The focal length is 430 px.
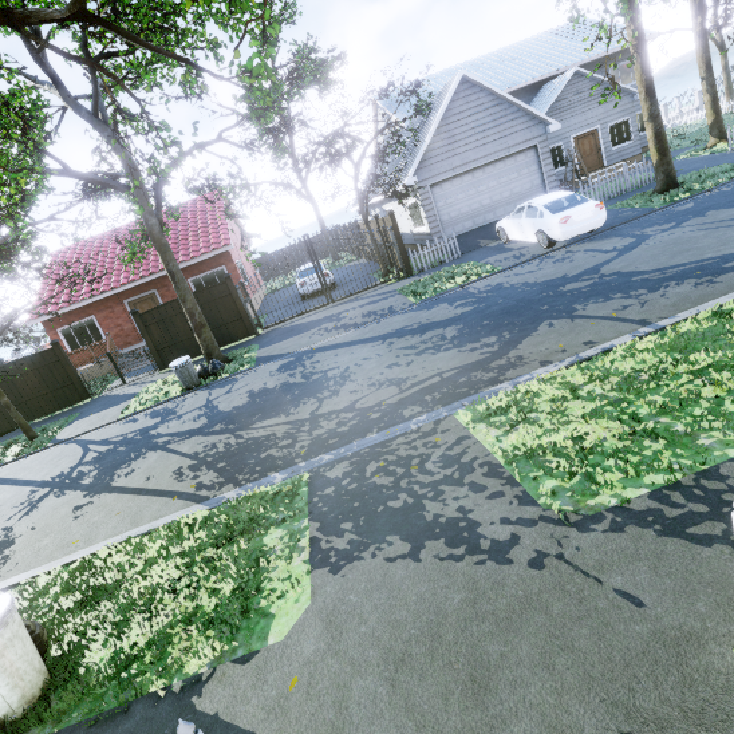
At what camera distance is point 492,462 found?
5026 mm

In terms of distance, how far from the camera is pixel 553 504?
161 inches

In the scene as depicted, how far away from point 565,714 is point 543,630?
0.51 metres

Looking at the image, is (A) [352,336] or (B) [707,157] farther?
(B) [707,157]

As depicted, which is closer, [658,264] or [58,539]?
[58,539]

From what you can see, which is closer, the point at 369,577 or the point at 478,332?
the point at 369,577

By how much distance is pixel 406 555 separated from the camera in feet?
13.7

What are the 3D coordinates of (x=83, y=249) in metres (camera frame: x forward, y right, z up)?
(23.26, -16.15, 6.69)

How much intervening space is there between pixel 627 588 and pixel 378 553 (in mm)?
2059

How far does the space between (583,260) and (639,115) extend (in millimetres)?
22844

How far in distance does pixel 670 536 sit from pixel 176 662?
4.22 metres

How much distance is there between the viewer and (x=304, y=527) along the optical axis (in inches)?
199

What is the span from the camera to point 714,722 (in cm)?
244

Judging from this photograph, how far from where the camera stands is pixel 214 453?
8095mm

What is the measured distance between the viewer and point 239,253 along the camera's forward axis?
23.9 meters

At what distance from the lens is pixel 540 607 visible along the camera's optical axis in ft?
10.8

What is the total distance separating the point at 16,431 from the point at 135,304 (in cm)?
780

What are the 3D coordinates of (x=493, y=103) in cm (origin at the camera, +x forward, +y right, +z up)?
(1755, 523, 1098)

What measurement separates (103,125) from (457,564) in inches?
600

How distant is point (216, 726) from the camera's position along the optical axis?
10.7 feet

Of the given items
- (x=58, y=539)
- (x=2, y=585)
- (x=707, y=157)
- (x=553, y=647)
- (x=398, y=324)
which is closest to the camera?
(x=553, y=647)

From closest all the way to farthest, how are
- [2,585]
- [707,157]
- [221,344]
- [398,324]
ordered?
[2,585]
[398,324]
[221,344]
[707,157]

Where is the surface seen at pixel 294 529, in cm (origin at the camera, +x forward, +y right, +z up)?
(505, -86, -188)
